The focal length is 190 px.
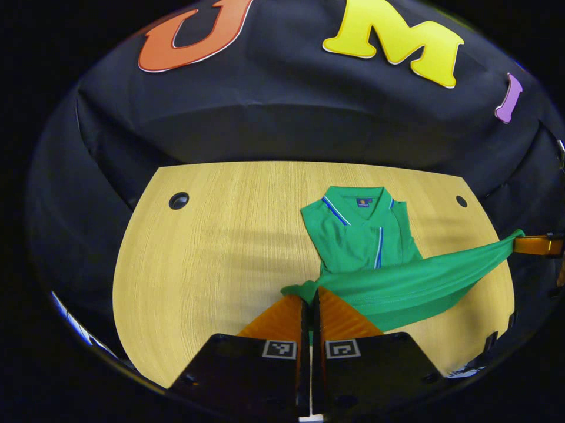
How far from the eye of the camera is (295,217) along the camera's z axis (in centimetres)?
34.3

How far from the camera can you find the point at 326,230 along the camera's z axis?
31.2 centimetres

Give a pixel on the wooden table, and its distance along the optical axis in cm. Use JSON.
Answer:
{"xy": [214, 247], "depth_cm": 30.5}

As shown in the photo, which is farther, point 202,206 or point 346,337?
point 202,206

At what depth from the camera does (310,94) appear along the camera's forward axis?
27.8 cm

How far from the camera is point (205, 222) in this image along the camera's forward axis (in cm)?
33.7

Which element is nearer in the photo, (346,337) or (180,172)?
(346,337)

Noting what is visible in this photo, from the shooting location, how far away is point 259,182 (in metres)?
0.390

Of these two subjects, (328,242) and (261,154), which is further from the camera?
(261,154)

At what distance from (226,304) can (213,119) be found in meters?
0.383

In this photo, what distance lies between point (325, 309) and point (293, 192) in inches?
11.69

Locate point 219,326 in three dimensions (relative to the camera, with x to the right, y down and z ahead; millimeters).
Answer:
(-106, 198, 228)

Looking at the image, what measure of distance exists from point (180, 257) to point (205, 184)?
7.35 inches

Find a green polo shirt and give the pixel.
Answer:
[367, 241]

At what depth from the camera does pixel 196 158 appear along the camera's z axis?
0.421m

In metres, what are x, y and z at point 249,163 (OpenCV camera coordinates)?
(-0.081, -0.127, 0.427)

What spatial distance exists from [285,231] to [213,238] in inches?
5.07

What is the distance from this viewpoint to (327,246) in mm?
295

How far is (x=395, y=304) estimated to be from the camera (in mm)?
192
